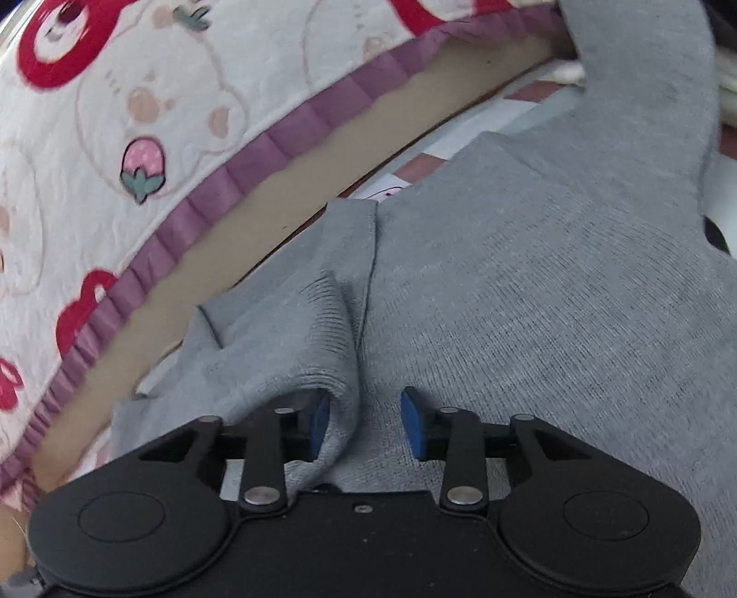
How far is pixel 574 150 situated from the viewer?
0.673 feet

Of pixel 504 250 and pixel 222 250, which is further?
pixel 222 250

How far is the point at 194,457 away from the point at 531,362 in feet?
0.450

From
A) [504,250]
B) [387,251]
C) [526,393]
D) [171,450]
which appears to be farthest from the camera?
[387,251]

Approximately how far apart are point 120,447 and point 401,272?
13.04 inches

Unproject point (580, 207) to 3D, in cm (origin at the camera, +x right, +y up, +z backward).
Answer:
(13.6, 6.8, -17.2)

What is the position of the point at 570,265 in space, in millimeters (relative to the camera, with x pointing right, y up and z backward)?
(111, 27, -156)

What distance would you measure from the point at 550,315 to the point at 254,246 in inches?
13.47

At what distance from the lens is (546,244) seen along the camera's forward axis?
6.84 inches

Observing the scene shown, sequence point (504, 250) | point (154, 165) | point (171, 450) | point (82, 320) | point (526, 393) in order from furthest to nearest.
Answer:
point (82, 320), point (154, 165), point (504, 250), point (526, 393), point (171, 450)

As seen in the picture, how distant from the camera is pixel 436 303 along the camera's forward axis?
19.5 cm

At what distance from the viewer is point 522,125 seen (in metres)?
0.266

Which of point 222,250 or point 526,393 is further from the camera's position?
point 222,250

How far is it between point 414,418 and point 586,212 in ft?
0.544

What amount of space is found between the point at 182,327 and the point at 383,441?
0.377m

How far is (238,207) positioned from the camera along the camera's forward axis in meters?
0.362

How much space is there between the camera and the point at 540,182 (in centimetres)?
20.6

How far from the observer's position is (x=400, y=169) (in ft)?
1.134

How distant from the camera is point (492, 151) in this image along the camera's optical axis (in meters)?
0.257

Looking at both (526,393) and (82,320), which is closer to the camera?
(526,393)

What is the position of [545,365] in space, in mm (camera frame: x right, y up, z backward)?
(81, -22, -135)

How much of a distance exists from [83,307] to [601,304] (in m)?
0.544

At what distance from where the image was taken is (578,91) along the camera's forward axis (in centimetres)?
24.8
